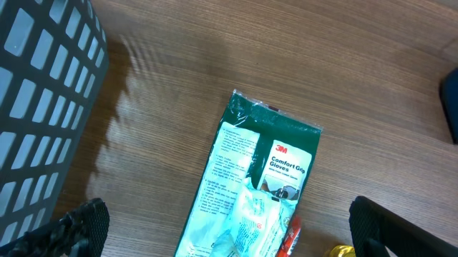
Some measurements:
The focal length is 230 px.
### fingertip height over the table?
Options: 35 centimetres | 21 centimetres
21 centimetres

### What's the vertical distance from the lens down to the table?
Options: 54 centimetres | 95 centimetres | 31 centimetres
31 centimetres

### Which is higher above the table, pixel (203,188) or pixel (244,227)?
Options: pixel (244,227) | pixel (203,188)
pixel (244,227)

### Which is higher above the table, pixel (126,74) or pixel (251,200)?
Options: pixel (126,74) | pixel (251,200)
pixel (251,200)

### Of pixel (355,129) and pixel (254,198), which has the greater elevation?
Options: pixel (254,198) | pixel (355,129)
pixel (254,198)

